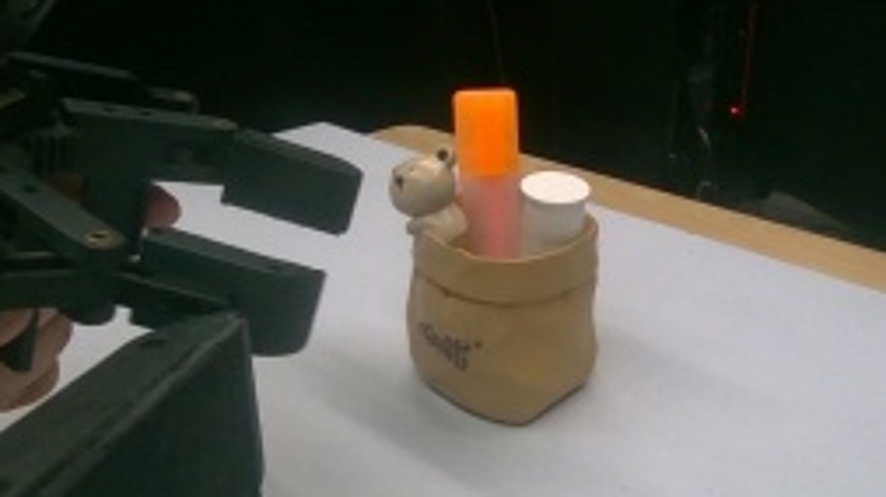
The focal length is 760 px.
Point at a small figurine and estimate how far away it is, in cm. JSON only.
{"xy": [421, 187], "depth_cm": 29.6}
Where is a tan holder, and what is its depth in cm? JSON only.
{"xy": [502, 348], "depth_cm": 29.8}
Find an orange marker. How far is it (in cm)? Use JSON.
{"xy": [488, 159], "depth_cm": 32.0}
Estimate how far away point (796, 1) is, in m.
1.110
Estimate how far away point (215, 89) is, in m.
1.107
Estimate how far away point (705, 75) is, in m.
1.999
